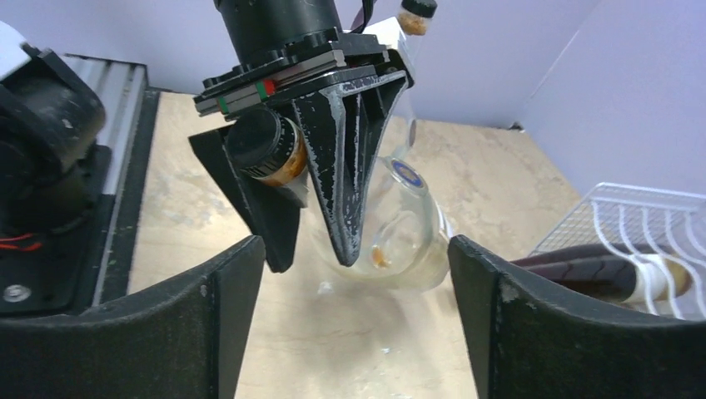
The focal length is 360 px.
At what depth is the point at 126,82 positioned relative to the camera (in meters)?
0.505

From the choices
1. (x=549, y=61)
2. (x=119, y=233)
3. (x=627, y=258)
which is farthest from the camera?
(x=549, y=61)

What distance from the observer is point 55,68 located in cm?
25.8

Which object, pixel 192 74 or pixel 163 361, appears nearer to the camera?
pixel 163 361

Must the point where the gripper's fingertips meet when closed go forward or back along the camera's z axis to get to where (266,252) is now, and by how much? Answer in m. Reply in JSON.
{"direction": "forward", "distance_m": 0.036}

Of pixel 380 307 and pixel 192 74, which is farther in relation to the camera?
pixel 192 74

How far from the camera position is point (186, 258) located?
1.164 feet

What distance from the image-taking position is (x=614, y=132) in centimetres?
61.7

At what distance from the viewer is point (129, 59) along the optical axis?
52.3cm

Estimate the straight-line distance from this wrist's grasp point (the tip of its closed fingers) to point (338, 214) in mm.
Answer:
27

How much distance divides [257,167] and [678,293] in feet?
1.767

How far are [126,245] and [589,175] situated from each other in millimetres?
722

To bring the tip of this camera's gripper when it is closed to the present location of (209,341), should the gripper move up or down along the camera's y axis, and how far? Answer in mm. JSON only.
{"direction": "down", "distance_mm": 22}

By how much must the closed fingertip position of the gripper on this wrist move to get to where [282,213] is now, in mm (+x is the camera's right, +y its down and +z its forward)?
(-39, -11, 43)

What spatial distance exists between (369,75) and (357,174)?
2.08 inches

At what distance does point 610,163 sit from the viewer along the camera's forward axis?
62.2cm

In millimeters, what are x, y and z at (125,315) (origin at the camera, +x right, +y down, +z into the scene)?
(-45, 21, 69)

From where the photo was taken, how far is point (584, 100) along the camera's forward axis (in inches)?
26.36

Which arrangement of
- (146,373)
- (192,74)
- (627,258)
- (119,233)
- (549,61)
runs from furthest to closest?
(549,61) → (192,74) → (627,258) → (119,233) → (146,373)

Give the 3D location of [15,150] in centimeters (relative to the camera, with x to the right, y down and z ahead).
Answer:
(-23.1, -3.7, 24.0)

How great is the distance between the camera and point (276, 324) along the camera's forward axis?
335 mm

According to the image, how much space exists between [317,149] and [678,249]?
528 millimetres

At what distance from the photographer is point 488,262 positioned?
11.0 centimetres

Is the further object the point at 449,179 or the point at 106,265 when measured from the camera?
the point at 449,179

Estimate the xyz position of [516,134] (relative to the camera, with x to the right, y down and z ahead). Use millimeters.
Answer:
(333, -152, 766)

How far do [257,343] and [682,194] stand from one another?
51.0 cm
